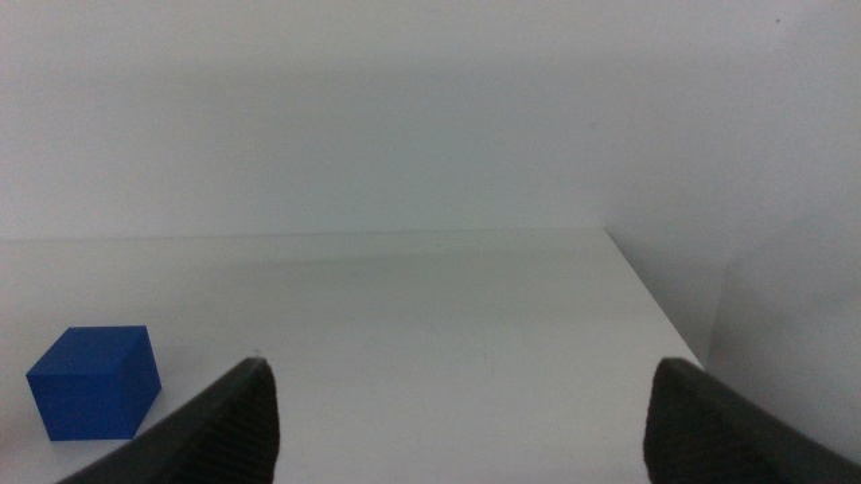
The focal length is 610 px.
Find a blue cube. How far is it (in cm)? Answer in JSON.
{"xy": [94, 375], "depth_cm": 35.1}
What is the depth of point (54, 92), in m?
0.593
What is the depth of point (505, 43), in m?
0.590
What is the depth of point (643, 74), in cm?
61.0
